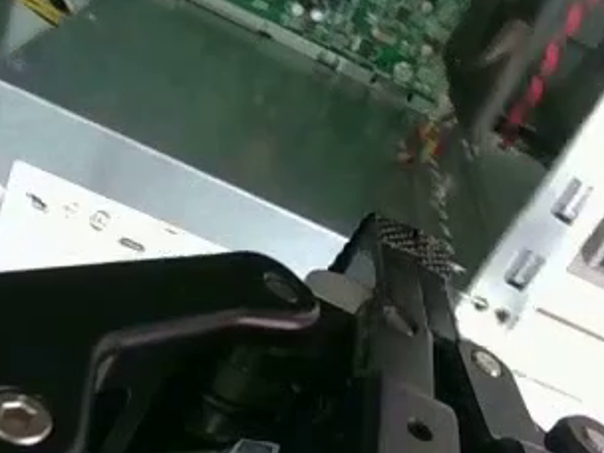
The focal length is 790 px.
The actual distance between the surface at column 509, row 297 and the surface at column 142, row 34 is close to 16.1 cm.
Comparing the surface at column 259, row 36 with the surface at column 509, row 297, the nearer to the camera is the surface at column 509, row 297.
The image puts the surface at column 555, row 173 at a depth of 18.9 cm.
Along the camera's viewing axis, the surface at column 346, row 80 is 34.7 cm out.
